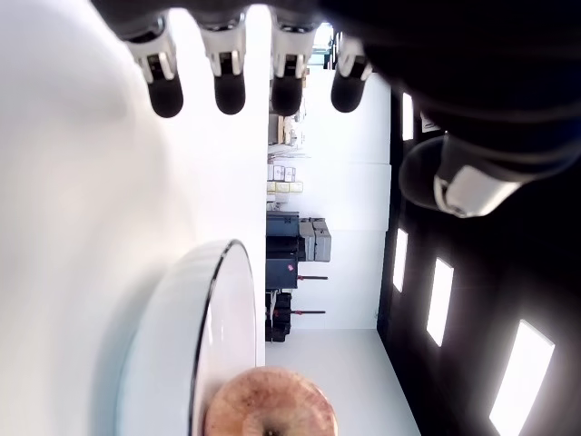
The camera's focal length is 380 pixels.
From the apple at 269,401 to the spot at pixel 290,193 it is 385.1 cm.
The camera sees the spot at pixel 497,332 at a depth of 238.0 cm.
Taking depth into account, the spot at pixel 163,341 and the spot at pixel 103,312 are 2.6 cm apart.
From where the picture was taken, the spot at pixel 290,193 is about 401.3 cm away.
